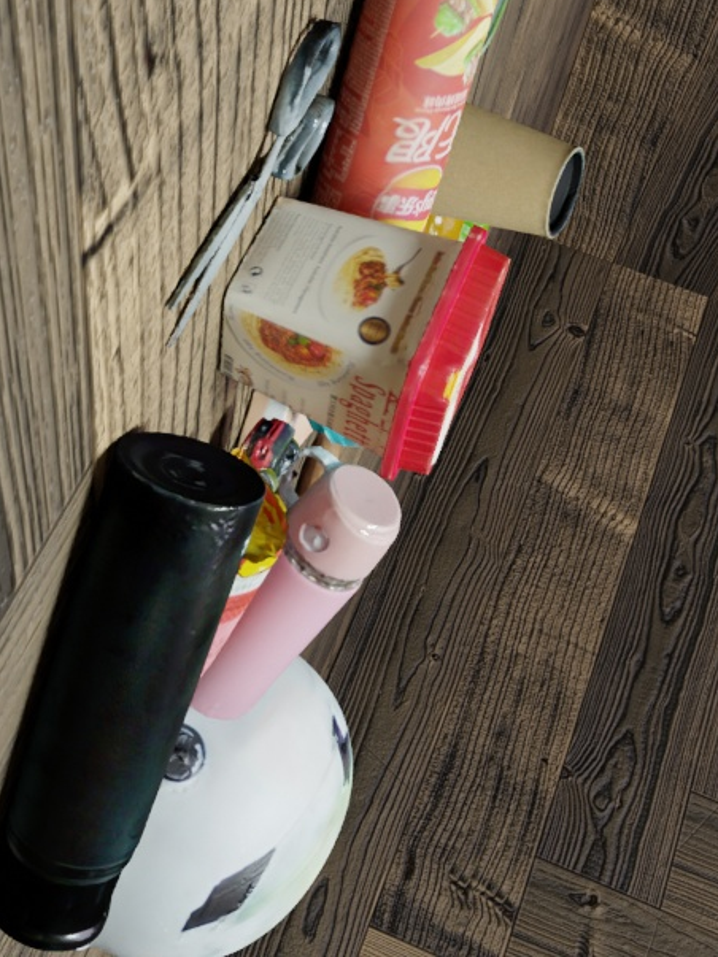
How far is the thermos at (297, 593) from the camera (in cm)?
92.3
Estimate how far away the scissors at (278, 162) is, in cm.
67.8
